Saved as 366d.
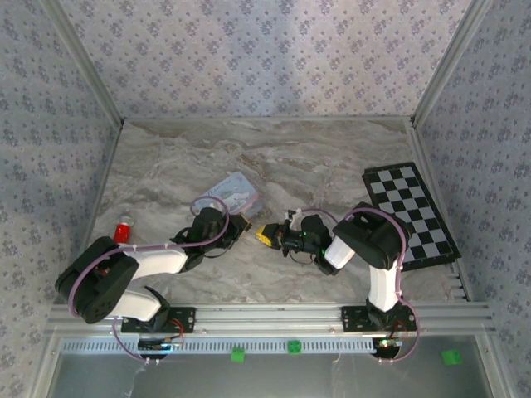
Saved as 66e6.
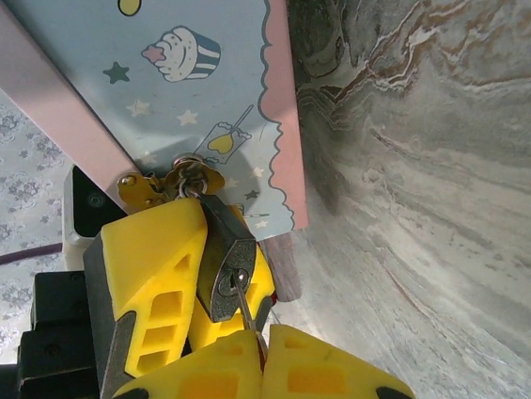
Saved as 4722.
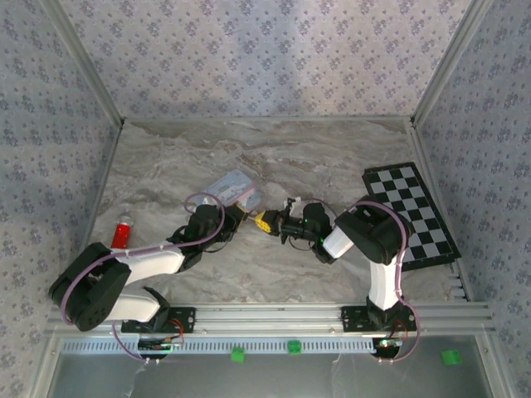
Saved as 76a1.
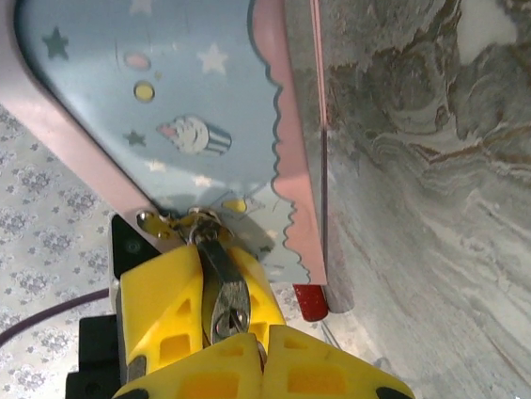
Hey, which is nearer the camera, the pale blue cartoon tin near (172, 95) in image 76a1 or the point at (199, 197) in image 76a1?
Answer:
the pale blue cartoon tin near (172, 95) in image 76a1
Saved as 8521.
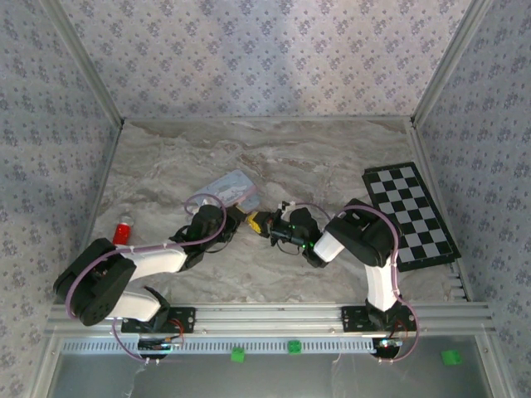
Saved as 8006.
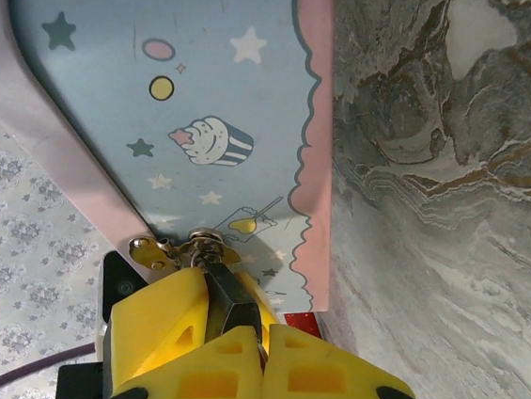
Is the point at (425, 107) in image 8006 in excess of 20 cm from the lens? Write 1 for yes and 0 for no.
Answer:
0
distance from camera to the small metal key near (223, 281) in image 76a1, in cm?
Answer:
11.1 cm
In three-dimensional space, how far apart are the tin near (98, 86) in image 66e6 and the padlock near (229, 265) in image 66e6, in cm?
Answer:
6.3 cm
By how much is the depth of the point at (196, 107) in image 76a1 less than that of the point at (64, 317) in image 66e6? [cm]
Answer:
5.4 cm
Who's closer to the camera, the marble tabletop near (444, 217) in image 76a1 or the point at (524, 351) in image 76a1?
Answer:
the point at (524, 351) in image 76a1
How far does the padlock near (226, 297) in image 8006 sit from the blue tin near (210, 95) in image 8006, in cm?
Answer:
5.4 cm
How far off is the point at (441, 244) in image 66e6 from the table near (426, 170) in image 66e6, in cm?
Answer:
2.1 cm
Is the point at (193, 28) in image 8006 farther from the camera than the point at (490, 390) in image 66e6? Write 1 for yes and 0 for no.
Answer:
0
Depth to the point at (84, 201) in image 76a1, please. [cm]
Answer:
64.9 cm
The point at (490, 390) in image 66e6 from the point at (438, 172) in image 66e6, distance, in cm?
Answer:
6.1 cm
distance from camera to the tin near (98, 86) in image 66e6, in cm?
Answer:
10.2 cm
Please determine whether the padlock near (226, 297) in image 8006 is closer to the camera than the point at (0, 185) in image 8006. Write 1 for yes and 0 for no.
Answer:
1
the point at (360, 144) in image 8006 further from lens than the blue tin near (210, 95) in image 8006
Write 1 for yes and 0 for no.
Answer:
1
